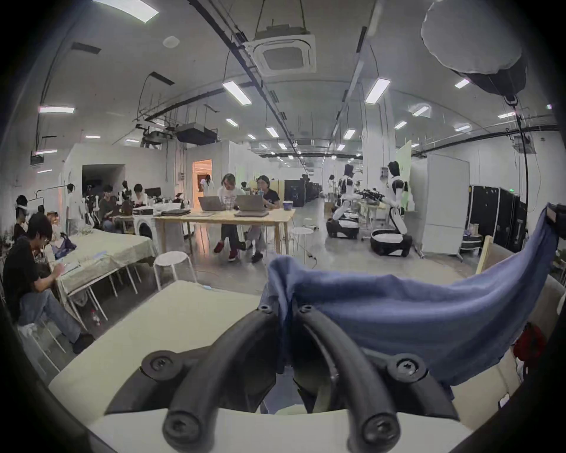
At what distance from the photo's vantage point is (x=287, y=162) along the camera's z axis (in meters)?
7.90

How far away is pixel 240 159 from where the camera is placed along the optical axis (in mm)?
6926

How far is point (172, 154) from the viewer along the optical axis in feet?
18.48

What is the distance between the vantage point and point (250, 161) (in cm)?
778.5

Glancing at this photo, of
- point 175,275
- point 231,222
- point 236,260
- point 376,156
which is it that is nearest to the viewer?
point 175,275

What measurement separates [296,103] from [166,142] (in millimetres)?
5859

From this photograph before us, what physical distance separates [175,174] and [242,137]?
3864 mm

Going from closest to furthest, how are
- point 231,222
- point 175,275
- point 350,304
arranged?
point 350,304 < point 175,275 < point 231,222

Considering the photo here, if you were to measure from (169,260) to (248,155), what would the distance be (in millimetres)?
7393

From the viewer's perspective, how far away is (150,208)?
1.77 m

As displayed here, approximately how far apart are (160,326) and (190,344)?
0.19m

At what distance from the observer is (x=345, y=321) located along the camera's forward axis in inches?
4.49

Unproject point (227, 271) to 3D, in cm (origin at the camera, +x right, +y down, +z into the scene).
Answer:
(-71.6, 56.4, 202.0)

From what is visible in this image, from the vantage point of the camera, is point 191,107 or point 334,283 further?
point 191,107

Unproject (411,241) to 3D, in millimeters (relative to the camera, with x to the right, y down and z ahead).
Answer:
(2046, 231, 2188)

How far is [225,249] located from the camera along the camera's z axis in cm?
261.9

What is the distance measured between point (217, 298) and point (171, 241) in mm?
1778

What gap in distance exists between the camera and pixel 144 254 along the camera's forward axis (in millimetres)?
1300

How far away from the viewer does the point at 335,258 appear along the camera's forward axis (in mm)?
2388

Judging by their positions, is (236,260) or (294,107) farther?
(294,107)

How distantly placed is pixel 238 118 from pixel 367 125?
5.84 meters

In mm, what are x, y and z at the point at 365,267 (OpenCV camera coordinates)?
(1117, 547, 2079)
